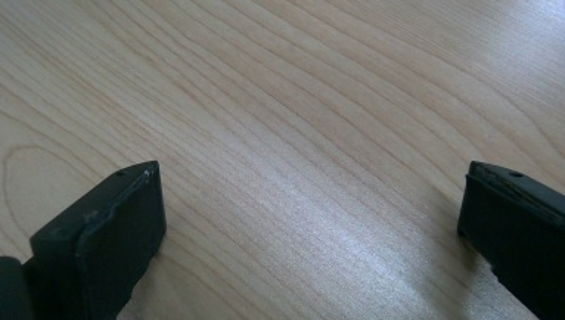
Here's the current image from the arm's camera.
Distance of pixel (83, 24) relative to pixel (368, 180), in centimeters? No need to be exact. 14 centimeters
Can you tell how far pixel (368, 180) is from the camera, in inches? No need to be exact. 4 inches
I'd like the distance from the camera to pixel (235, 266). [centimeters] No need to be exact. 9 centimeters
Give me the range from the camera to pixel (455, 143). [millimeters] 112 millimeters
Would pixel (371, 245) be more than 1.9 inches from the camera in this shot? Yes
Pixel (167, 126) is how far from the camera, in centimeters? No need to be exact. 12 centimeters
